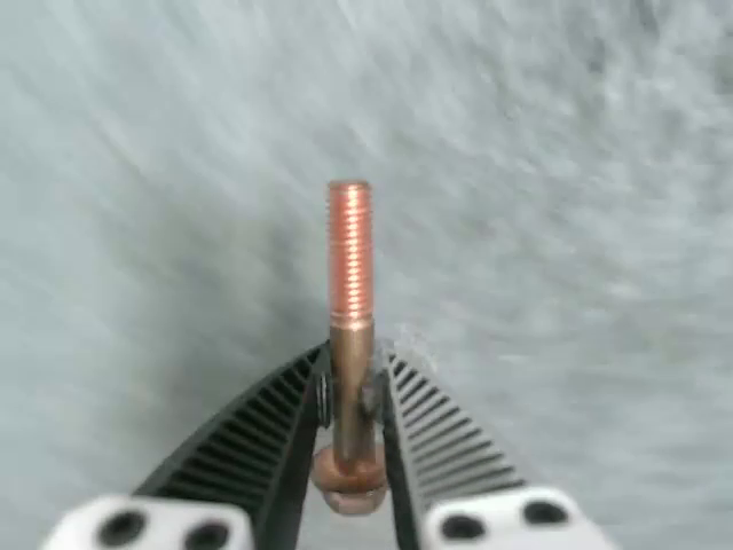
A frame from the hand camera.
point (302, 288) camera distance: 19.2 cm.
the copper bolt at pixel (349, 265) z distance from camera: 12.1 cm.
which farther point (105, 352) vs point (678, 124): Point (105, 352).
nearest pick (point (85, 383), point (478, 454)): Point (478, 454).
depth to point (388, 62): 16.5 cm.
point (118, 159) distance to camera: 21.7 cm.
